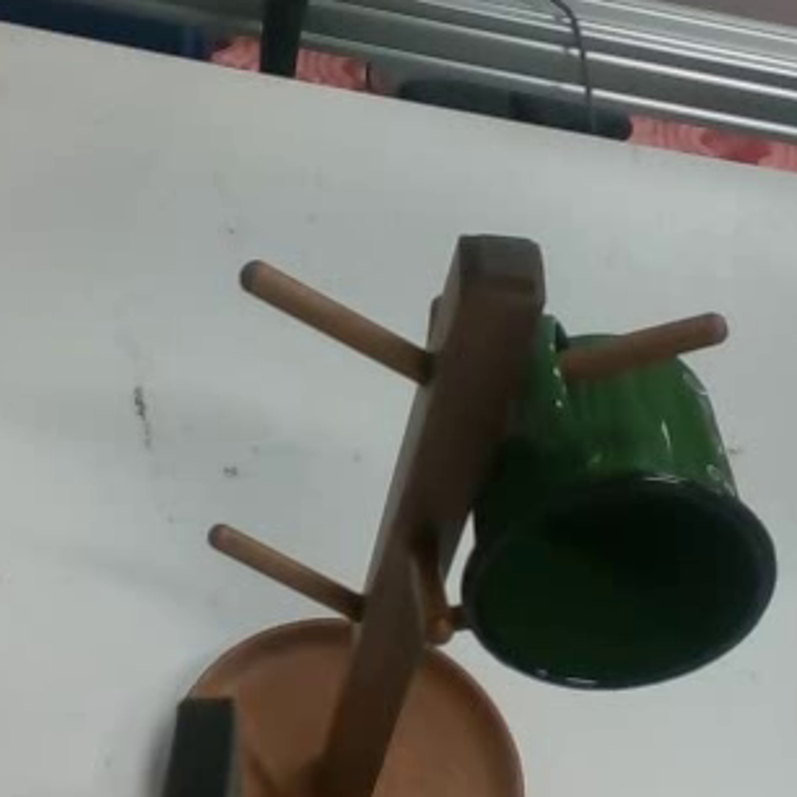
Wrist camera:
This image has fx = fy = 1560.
Prompt: The green mug or the wooden peg at column 266, row 281, which one's closer?
Response: wooden peg

Prompt: Do you know how wide the green mug is? Give it in mm. Leave out the unit.
Response: 87

